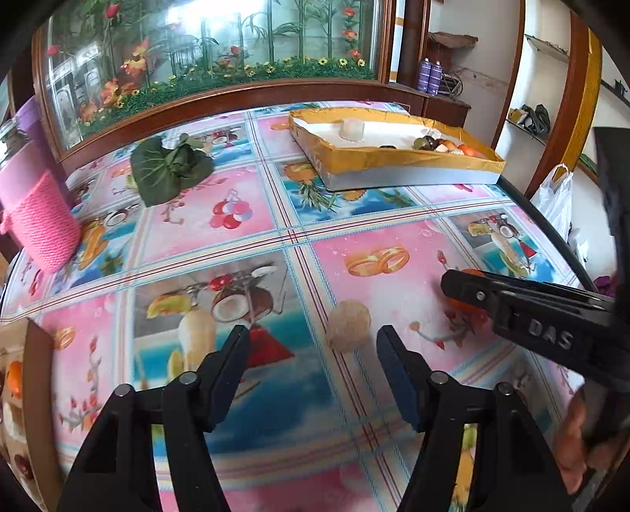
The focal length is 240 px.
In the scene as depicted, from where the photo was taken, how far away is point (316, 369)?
0.128 meters

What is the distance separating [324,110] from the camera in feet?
1.064

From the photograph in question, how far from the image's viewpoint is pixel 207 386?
0.070 metres

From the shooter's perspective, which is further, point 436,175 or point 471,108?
point 471,108

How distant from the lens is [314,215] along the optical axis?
21.0cm

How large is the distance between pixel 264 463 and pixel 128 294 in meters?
0.158

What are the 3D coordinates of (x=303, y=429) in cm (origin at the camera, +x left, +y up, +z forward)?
(0.6, -8.6, 10.6)

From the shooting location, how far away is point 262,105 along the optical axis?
3.107ft

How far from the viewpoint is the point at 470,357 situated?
129 mm

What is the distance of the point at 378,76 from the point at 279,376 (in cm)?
145.2

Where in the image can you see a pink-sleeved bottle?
(39, 221)

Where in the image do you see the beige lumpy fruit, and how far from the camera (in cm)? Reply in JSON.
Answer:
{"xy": [349, 323], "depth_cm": 12.4}

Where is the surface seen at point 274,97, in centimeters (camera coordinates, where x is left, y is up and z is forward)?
(18.5, 78.9, 93.3)

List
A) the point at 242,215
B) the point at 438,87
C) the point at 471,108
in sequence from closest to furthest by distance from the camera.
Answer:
the point at 242,215 → the point at 438,87 → the point at 471,108

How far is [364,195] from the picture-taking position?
235 millimetres

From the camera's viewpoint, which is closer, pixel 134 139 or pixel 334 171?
pixel 334 171

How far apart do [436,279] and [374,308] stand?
0.059 meters

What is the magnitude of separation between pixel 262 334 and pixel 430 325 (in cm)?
10.9

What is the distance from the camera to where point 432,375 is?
7.3cm
